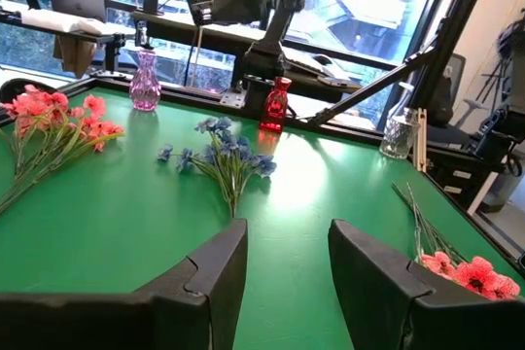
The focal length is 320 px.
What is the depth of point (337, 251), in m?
0.095
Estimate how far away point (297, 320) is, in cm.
26.7
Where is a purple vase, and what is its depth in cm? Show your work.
Position in the image: (145, 87)
Endpoints: (132, 79), (157, 79)
Apparent span = 157 − 132 = 25 px
Physical span ≈ 4.8 cm
Depth = focal length × physical span / apparent span = 320 × 4.8 / 25 = 61.4 cm
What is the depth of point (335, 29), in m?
3.312
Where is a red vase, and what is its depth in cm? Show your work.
Position in the image: (276, 102)
Endpoints: (270, 130), (282, 77)
Apparent span = √((282 − 270)² + (130 − 77)²) = 54 px
Physical span ≈ 11.2 cm
Depth = focal length × physical span / apparent span = 320 × 11.2 / 54 = 66.4 cm
